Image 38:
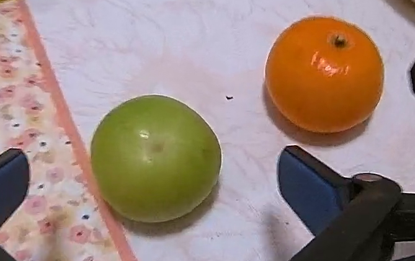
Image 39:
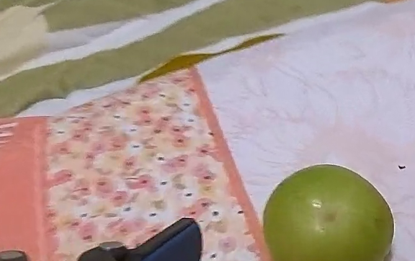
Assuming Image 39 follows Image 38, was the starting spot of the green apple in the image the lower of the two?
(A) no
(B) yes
A

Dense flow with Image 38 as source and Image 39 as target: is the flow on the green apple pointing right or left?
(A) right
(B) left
A

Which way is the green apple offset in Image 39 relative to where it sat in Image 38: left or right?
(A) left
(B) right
B

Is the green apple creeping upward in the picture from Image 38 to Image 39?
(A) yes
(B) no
B

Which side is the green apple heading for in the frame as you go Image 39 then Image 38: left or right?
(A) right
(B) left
B

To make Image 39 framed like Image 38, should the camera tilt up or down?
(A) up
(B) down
B

